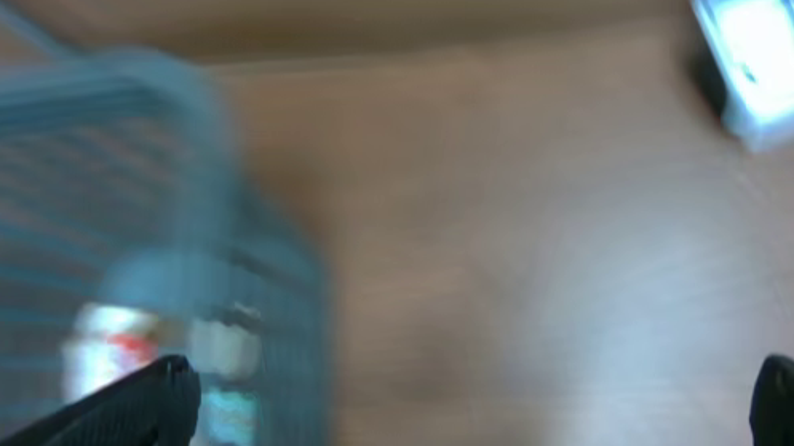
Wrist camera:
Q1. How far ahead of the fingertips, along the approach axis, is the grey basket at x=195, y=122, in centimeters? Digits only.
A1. 20.8

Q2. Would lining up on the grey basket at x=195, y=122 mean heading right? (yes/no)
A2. No.

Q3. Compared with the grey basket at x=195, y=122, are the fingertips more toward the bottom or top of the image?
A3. Bottom.

